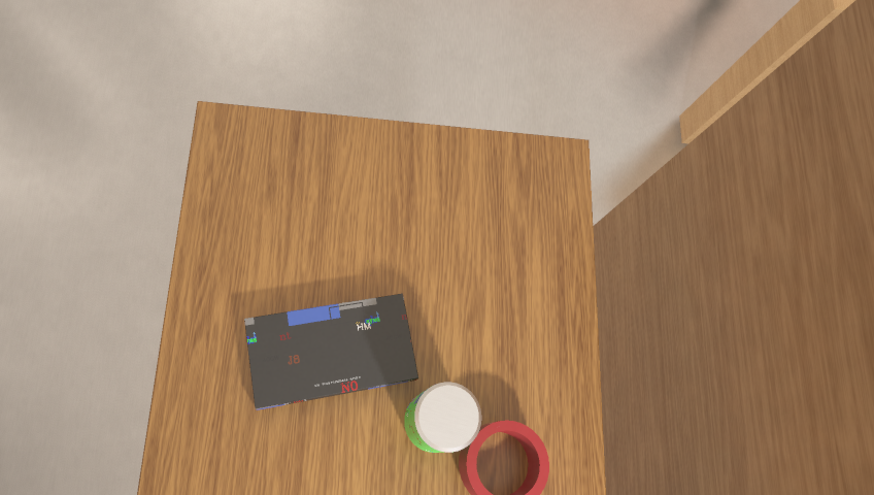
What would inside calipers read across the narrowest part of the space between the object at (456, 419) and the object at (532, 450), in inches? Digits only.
0.3
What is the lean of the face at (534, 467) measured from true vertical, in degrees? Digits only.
1
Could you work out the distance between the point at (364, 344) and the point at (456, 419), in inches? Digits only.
6.2
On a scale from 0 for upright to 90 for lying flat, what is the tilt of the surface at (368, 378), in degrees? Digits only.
90
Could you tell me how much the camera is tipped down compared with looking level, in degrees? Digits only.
70
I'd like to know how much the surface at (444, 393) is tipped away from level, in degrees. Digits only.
0
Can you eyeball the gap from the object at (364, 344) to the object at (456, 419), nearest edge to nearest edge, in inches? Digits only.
0.7
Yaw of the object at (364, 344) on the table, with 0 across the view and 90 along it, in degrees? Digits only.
11
